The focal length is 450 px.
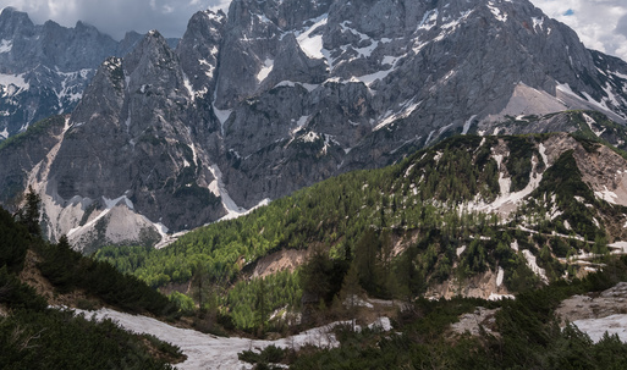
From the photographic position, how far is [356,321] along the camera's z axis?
127 feet

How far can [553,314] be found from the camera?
18636 mm

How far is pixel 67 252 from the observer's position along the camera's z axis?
1147 inches

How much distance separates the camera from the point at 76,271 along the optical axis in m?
27.1

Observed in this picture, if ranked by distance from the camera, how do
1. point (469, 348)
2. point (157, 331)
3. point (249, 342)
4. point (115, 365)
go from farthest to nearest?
point (249, 342), point (157, 331), point (469, 348), point (115, 365)

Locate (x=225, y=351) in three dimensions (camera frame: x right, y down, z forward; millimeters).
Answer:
(-5289, 8966, 25486)

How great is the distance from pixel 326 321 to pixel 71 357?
32.4 metres

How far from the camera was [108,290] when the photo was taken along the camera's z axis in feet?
93.9

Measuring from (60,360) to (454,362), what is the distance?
34.6 ft

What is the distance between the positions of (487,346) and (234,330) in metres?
33.3

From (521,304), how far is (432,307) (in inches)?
352

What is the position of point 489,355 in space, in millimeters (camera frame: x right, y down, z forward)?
(4729, 4808, 15313)

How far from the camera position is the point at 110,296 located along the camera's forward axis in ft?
94.4

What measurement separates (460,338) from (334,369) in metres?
4.33

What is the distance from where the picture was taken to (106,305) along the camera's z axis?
27.6 m

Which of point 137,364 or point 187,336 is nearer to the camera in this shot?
point 137,364

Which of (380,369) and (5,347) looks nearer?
(5,347)

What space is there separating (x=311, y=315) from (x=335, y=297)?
4983 millimetres

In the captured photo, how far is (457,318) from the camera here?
75.0 feet

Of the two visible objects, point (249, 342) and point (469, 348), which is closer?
point (469, 348)

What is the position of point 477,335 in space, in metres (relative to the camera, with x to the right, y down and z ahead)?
(5.63, 5.40, 19.45)

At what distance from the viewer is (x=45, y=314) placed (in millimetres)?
16159

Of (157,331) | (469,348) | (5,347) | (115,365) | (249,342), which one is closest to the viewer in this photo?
(5,347)
